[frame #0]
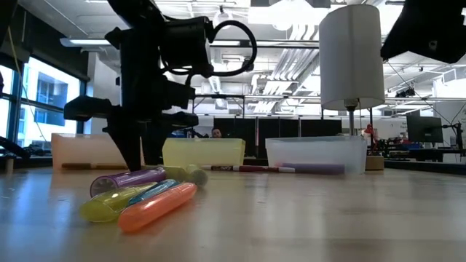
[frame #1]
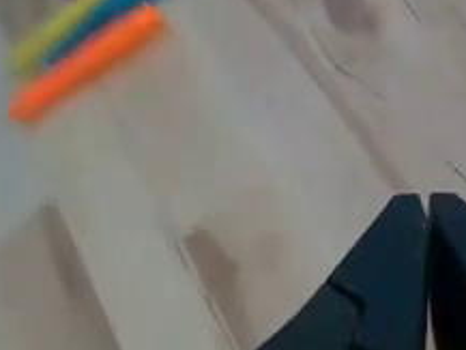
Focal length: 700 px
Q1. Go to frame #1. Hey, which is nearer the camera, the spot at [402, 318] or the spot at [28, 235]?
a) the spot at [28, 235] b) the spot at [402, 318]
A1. b

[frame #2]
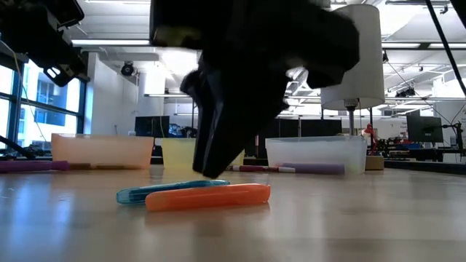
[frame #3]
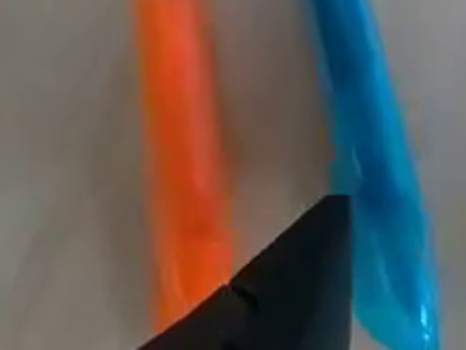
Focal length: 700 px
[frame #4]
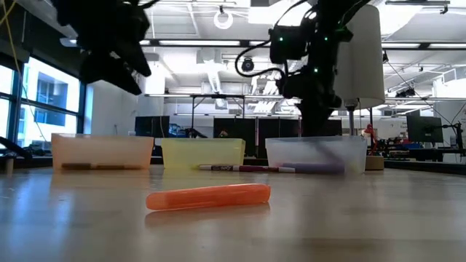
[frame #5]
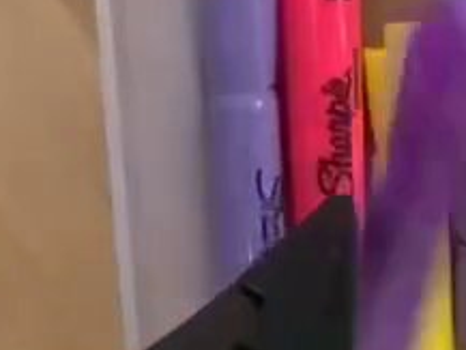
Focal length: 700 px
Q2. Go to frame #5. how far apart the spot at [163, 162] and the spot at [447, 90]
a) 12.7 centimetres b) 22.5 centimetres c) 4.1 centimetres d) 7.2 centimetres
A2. d

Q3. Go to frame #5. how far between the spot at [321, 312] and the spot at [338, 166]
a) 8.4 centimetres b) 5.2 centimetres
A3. a

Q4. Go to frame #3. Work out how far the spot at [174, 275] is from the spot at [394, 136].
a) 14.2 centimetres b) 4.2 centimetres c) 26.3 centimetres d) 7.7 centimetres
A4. b

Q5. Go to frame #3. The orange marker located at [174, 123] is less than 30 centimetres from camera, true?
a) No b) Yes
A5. b

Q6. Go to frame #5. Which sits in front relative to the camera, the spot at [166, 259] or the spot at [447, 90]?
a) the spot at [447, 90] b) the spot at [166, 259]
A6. a

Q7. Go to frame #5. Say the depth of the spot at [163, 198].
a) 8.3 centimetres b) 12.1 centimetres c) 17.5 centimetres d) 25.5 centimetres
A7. c

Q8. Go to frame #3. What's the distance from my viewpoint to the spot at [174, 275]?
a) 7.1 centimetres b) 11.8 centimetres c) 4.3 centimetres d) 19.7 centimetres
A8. b

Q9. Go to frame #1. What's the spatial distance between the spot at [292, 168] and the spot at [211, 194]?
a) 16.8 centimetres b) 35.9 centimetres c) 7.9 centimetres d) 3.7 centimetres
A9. d

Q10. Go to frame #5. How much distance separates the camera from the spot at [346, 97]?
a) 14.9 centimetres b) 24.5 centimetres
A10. a

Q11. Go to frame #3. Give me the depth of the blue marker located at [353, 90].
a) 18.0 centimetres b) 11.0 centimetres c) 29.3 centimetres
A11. b

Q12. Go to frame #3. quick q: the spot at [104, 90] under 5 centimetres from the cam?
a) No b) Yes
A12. a

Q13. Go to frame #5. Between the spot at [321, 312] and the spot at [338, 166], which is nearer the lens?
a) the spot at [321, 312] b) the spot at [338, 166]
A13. a

